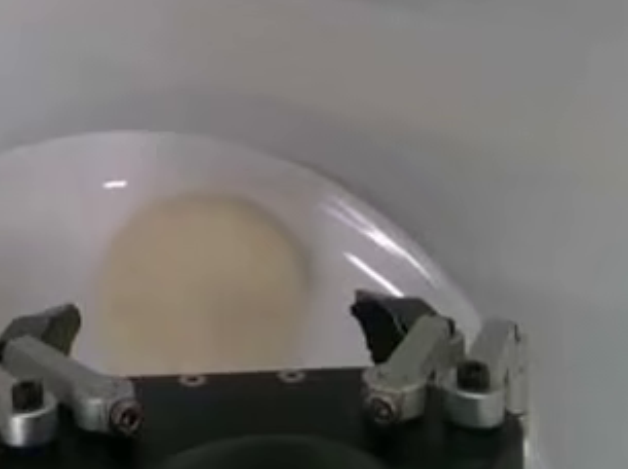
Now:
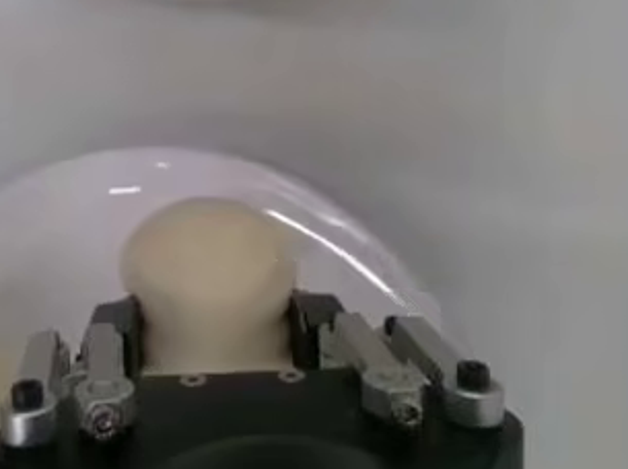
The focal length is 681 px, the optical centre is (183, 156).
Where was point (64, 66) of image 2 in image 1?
[70, 20]
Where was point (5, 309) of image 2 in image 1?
out of view
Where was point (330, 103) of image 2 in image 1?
[394, 108]
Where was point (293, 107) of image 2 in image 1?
[347, 107]
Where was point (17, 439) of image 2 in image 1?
on the gripper
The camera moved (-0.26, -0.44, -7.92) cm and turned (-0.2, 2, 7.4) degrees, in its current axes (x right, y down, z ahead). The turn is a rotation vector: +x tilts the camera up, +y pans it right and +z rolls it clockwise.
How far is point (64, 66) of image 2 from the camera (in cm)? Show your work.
Match in image 1: (70, 20)
Lens distortion: small
Corrected for the turn = (70, 20) rotated by (0.2, -2, -7.4) degrees = (28, 34)
Disparity in x = 28 - 64 = -36 px
Pixels from centre = 28 - 183 = -155 px
Depth = (focal length × move right - pixels from centre × move ahead) / disparity = (681 × (-0.26) - (-155) × (-7.92)) / (-36) = (-177.06 - 1227.6) / (-36) = -1404.66 / (-36) = 39.0 cm
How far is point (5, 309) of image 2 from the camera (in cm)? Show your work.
Match in image 1: out of view, so can't triangulate
Depth ≈ 35.1 cm
